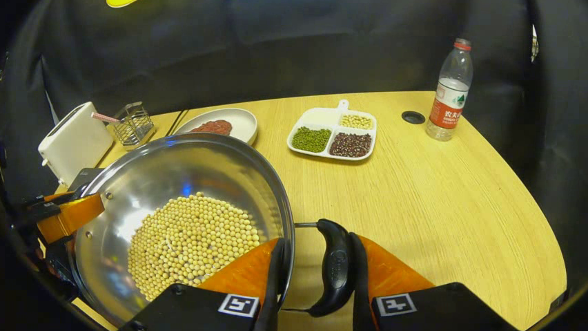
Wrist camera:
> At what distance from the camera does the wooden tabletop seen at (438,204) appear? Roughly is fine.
27 centimeters
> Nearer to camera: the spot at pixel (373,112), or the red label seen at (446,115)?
the red label seen at (446,115)
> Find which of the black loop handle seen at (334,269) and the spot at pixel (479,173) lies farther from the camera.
the spot at pixel (479,173)
